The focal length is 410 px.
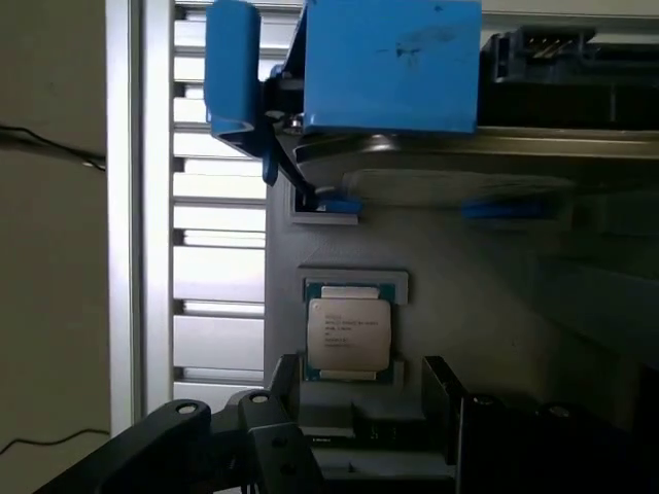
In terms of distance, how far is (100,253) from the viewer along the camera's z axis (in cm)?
106.2

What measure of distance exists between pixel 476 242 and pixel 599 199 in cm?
6.6

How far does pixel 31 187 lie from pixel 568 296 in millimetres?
1266

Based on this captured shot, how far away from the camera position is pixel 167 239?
0.222m

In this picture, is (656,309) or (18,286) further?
(18,286)

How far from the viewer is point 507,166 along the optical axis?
3.15 inches

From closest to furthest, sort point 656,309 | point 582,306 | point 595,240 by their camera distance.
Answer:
point 656,309 → point 582,306 → point 595,240

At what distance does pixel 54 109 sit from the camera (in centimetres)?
103.5

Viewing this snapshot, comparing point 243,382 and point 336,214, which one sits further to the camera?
point 243,382

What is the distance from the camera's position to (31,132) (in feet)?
3.427

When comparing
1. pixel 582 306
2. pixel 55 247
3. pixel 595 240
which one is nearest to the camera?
pixel 582 306

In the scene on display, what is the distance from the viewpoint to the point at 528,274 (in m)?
0.211

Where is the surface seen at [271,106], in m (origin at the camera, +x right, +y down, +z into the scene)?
(-0.009, -0.023, 0.063)

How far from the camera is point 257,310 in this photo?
22.5 cm

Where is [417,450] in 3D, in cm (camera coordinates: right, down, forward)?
(4.4, 9.8, 19.9)

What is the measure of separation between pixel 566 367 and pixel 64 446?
1.345 m

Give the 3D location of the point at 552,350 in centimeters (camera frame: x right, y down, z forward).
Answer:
(11.9, 5.2, 21.3)

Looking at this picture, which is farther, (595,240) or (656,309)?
(595,240)

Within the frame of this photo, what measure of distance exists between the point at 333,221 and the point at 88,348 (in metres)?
1.157

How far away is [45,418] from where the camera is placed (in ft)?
3.662

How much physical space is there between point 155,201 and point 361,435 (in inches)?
6.51

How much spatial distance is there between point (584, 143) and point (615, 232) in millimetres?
175

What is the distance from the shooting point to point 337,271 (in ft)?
0.673
